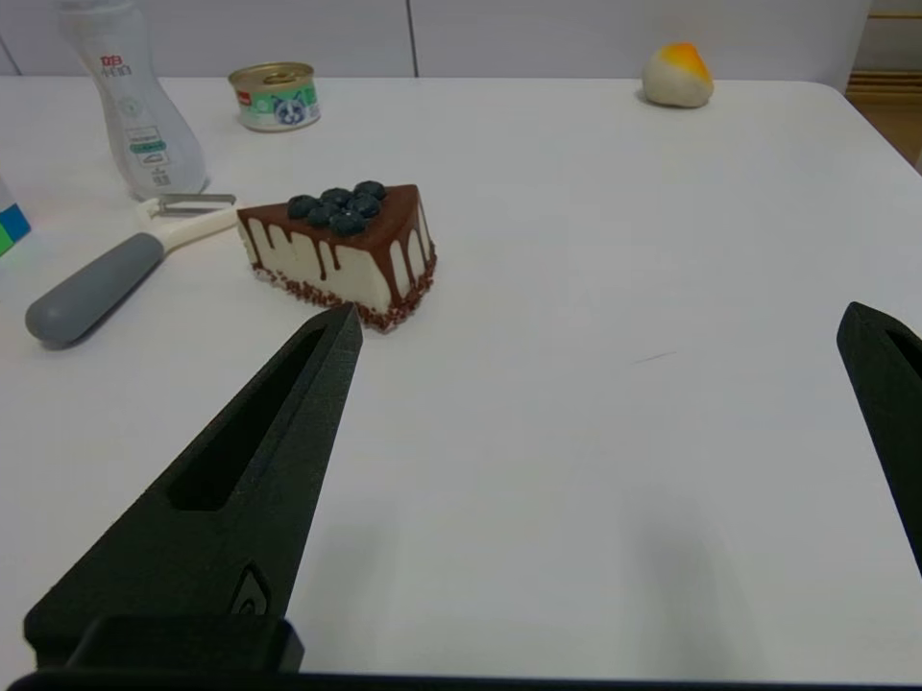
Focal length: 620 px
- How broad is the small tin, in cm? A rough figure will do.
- Approx. 7 centimeters.
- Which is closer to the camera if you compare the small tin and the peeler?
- The peeler.
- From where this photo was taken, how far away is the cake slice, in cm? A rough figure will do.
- Approx. 29 centimeters.
